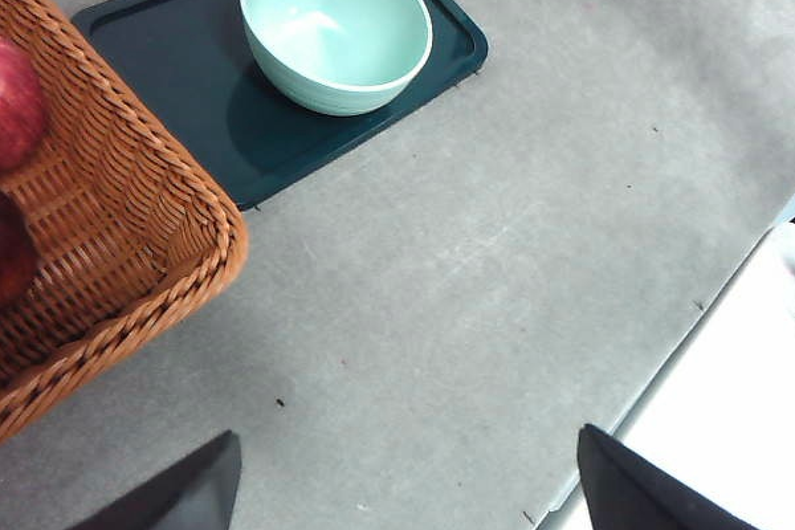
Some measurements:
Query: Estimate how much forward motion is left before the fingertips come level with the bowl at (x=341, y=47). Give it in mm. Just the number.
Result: 368
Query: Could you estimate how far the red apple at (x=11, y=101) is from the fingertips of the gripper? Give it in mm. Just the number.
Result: 270
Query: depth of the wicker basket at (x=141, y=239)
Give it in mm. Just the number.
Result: 332
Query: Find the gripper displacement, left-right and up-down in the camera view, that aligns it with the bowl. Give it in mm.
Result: 52 left, 90 up
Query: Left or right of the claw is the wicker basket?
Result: left
